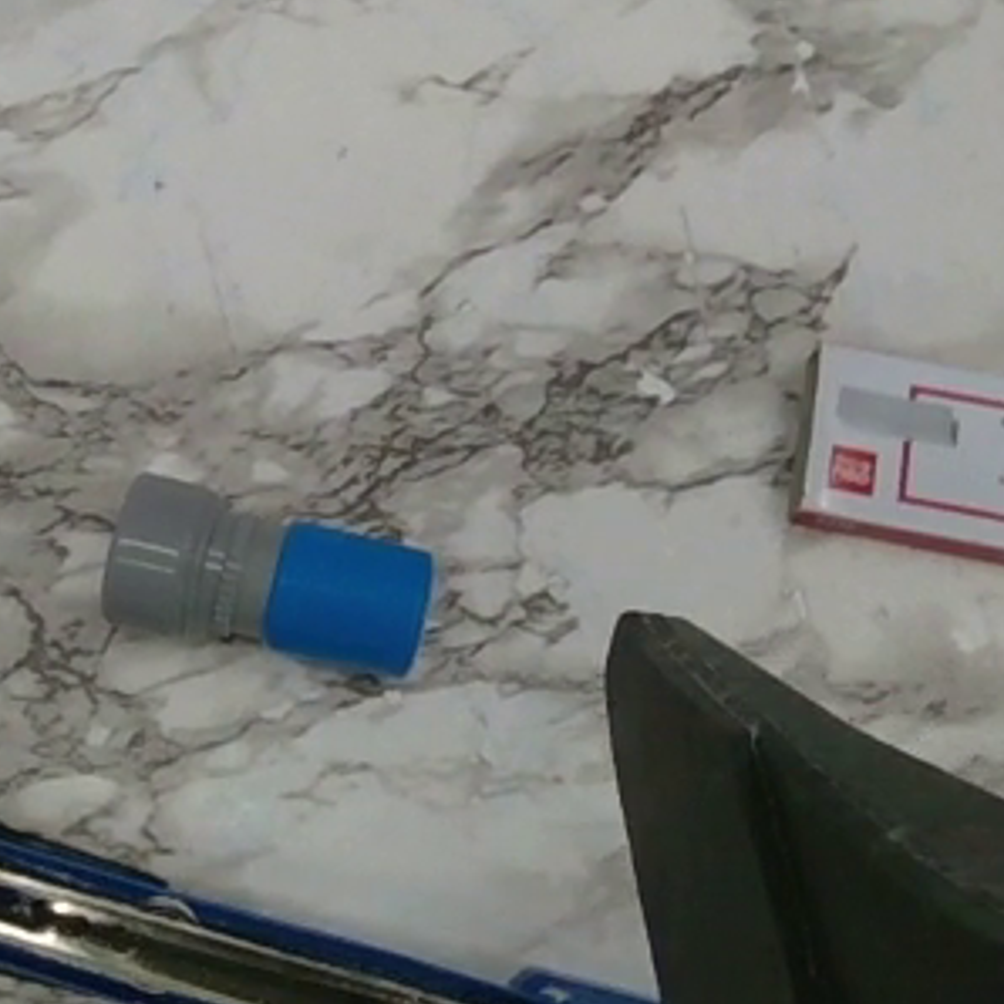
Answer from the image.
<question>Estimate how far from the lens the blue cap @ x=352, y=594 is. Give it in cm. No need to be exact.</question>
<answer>29 centimeters</answer>
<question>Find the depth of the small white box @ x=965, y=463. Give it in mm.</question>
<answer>310 millimeters</answer>
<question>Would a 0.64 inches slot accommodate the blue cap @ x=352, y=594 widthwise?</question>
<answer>No</answer>
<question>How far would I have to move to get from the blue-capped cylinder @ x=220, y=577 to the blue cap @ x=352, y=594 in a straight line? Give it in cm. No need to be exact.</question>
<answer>3 centimeters</answer>
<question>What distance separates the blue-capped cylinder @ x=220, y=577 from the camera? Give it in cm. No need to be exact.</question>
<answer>29 centimeters</answer>
